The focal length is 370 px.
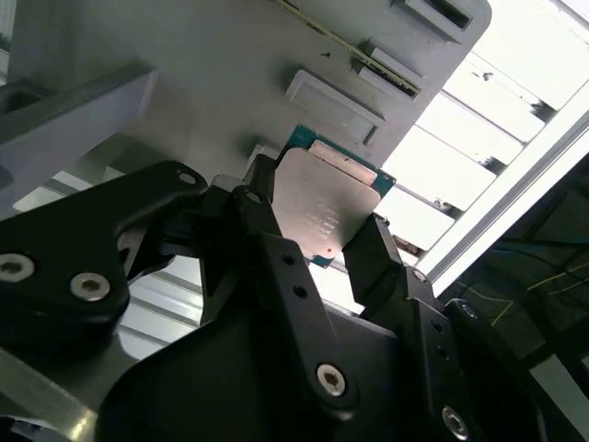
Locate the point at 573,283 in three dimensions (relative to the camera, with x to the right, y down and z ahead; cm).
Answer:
(100.9, 23.3, 129.5)

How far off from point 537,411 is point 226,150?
0.635 feet

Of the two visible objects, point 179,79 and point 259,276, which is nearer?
point 259,276

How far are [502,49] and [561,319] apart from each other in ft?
5.246

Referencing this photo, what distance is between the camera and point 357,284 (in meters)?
0.142

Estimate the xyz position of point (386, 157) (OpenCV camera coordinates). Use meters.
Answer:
(0.057, -0.037, 0.225)

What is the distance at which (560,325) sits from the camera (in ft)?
4.665

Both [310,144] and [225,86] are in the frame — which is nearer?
[310,144]

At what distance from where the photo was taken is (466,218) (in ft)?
0.831

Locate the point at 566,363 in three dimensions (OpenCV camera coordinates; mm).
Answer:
(836, 443, 1102)

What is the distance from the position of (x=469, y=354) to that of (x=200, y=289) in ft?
0.772

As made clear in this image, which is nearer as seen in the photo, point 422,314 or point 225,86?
point 422,314

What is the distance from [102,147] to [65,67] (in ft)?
0.159

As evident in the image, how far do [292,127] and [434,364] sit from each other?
165 millimetres

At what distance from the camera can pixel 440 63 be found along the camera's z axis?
0.641 feet

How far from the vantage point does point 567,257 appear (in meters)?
1.225

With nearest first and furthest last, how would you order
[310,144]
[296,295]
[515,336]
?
[296,295] < [310,144] < [515,336]

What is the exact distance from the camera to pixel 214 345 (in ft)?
0.225

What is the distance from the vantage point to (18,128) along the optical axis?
0.112 meters

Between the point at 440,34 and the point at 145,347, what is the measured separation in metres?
0.339

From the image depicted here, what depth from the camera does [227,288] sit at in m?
0.096

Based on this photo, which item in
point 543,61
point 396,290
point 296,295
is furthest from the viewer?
point 543,61

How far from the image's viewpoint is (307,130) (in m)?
0.137
